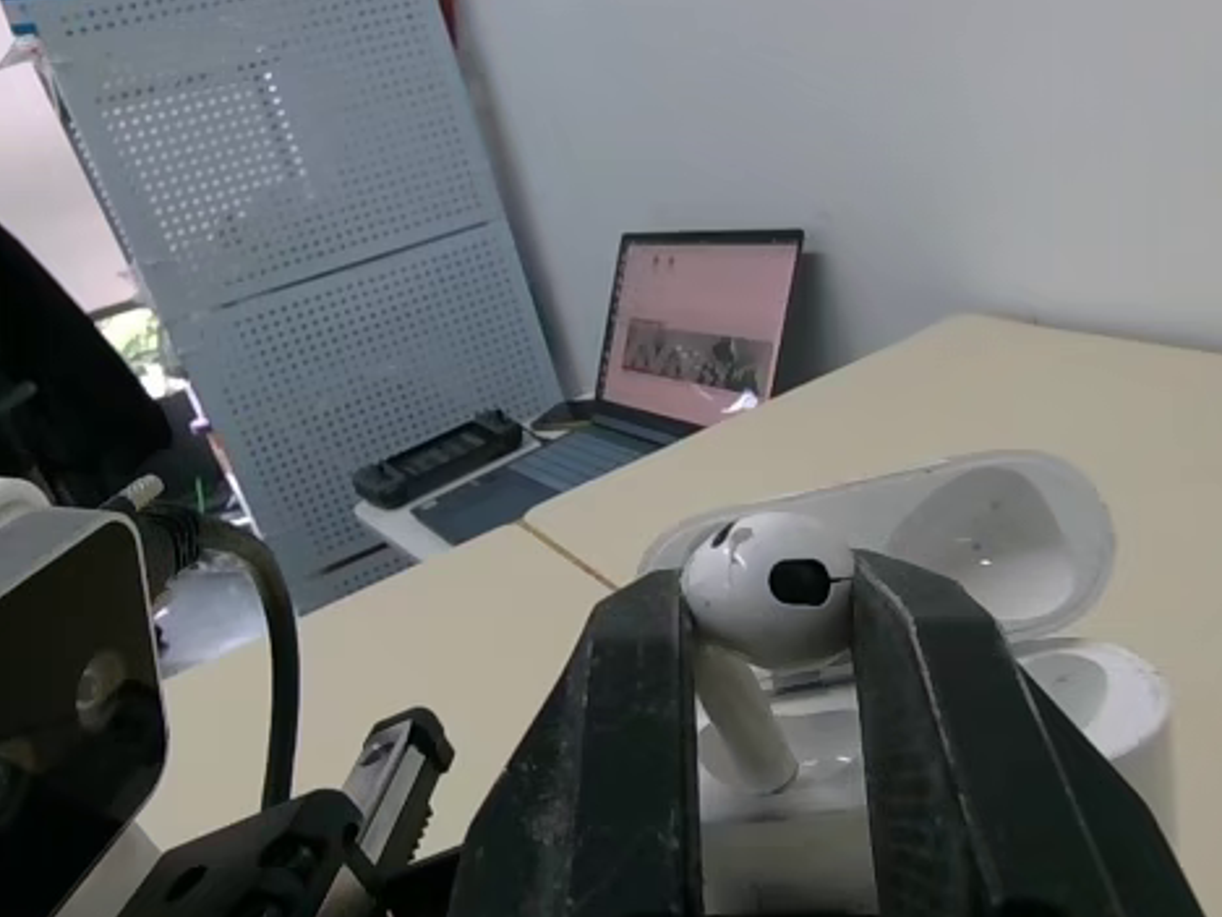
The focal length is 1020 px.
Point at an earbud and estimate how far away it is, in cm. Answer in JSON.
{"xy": [768, 581], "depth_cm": 9.5}
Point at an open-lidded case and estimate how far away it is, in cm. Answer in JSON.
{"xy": [1011, 523], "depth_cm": 11.8}
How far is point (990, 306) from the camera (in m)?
0.818
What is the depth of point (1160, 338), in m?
0.710
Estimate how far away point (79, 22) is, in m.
1.168
